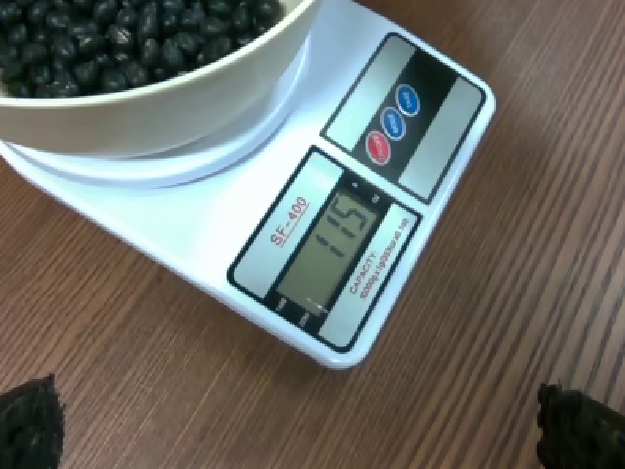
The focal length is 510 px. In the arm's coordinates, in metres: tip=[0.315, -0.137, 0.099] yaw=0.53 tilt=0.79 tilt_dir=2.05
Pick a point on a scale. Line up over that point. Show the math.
Scale: pixel (288, 210)
Where the gripper would land: (294, 411)
Gap right in the picture ≈ -0.005 m
Gap up in the picture ≈ 0.077 m
Picture right, in the arm's axes = (cos(yaw), sin(yaw)) = (cos(0.53), sin(0.53)) = (0.863, 0.506)
Picture up, in the arm's axes = (-sin(yaw), cos(yaw)) = (-0.506, 0.863)
Move = gap right × picture right + gap up × picture up = -0.005 × (0.863, 0.506) + 0.077 × (-0.506, 0.863) = (-0.043, 0.064) m
Goal = tip + move = (0.315, -0.137) + (-0.043, 0.064) = (0.272, -0.073) m
Distance to move = √((-0.043)² + 0.064²) = 0.077 m
Lined up before moving (within 0.02 m)? 0.077 ≥ 0.02, so no
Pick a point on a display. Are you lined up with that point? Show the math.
Display: pixel (308, 283)
Where the gripper would land: (294, 411)
Gap right in the picture ≈ 0.004 m
Gap up in the picture ≈ 0.047 m
Picture right, in the arm's axes = (cos(yaw), sin(yaw)) = (cos(0.53), sin(0.53)) = (0.863, 0.506)
Picture up, in the arm's axes = (-sin(yaw), cos(yaw)) = (-0.506, 0.863)
Move = gap right × picture right + gap up × picture up = 0.004 × (0.863, 0.506) + 0.047 × (-0.506, 0.863) = (-0.020, 0.043) m
Goal = tip + move = (0.315, -0.137) + (-0.020, 0.043) = (0.295, -0.094) m
Distance to move = √((-0.020)² + 0.043²) = 0.047 m
Lined up (within 0.02 m)? 0.047 ≥ 0.02, so no
